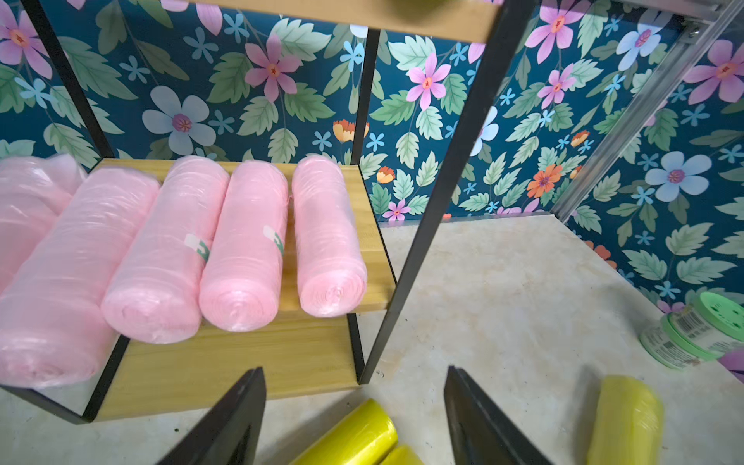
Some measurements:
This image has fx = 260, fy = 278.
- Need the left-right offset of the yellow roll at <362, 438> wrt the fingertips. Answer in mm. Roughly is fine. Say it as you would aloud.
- right by three millimetres
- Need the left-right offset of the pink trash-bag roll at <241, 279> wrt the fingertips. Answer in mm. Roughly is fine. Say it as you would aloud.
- left by sixty-six millimetres
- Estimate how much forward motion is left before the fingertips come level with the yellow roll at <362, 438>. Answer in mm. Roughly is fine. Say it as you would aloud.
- seventy-nine millimetres
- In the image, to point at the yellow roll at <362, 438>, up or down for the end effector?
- down
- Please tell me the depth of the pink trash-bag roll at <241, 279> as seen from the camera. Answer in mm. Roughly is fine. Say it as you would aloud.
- one hundred forty-five millimetres
